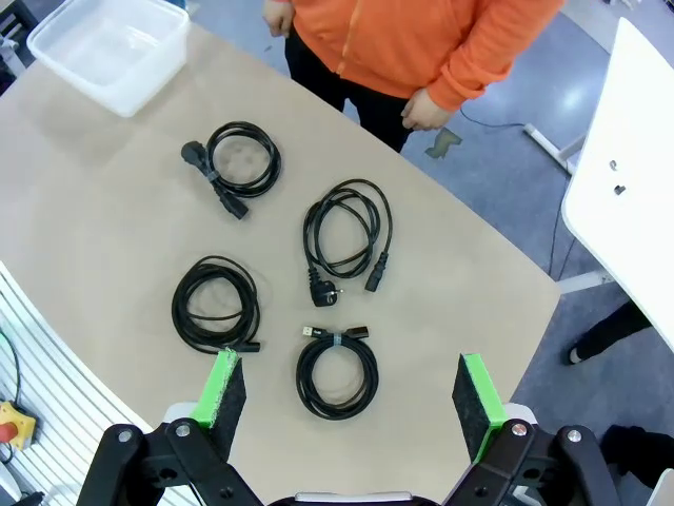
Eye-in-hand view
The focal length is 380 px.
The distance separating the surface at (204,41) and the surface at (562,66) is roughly 239.5 cm.
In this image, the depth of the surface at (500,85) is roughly 185.9 cm.
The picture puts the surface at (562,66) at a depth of 201.0 cm.
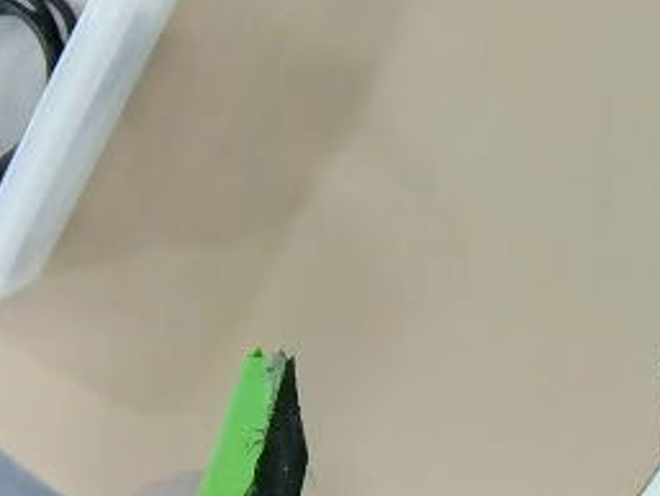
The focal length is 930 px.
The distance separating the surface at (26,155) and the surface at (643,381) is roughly 31.4 cm.
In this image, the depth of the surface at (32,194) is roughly 39.3 cm.
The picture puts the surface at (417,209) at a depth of 46.6 cm.
